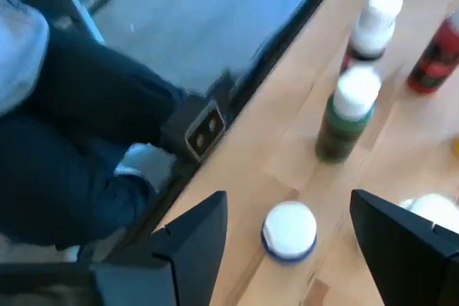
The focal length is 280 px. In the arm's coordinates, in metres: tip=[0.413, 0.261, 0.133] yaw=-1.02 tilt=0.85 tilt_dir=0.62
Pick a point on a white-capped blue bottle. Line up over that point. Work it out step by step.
White-capped blue bottle: at (288, 231)
Where the gripper would land: (294, 222)
Gap right in the image ≈ -0.003 m
Gap up in the image ≈ -0.005 m
Image right, in the arm's axes = (cos(yaw), sin(yaw)) = (cos(-1.02), sin(-1.02)) = (0.523, -0.852)
Image up, in the arm's axes = (-sin(yaw), cos(yaw)) = (0.852, 0.523)
Move = gap right × image right + gap up × image up = -0.003 × (0.523, -0.852) + (-0.005) × (0.852, 0.523) = (-0.006, 0.000) m
Goal = tip + move = (0.413, 0.261) + (-0.006, 0.000) = (0.407, 0.261) m
Length of the move = √((-0.006)² + 0.000²) = 0.006 m
Lined up already (within 0.02 m)? 0.006 < 0.02, so yes
